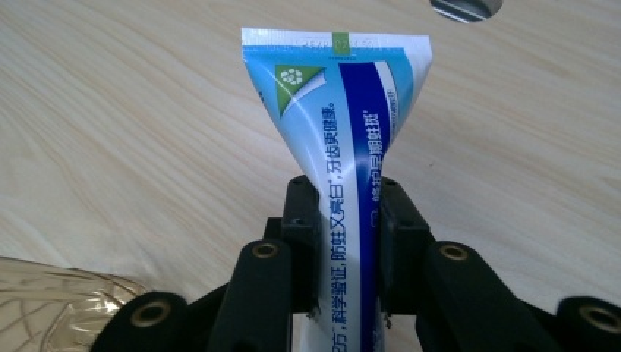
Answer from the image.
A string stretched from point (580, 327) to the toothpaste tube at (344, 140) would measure 2.2 in.
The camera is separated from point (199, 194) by 7.3 in.
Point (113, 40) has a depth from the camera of 9.3 in.
